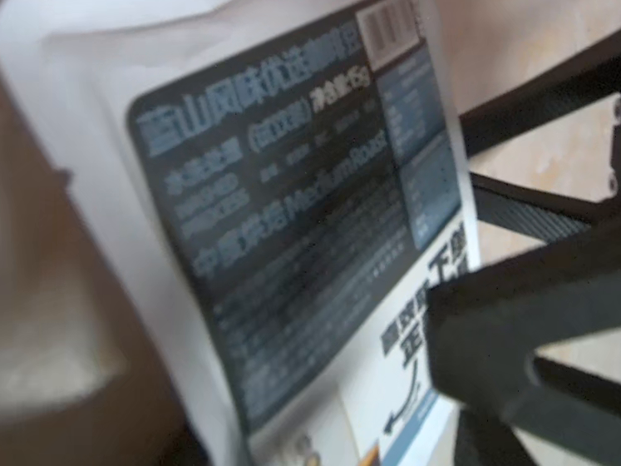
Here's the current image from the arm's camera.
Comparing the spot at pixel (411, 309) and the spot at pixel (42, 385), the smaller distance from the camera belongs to the spot at pixel (42, 385).
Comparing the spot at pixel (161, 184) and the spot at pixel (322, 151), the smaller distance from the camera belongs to the spot at pixel (161, 184).
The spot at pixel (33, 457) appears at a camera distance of 8 centimetres.
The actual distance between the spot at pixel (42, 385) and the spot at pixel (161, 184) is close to 3 centimetres.
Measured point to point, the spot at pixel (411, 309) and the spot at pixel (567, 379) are 4 centimetres apart.
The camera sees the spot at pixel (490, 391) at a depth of 10 centimetres.
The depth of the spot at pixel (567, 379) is 9 centimetres.
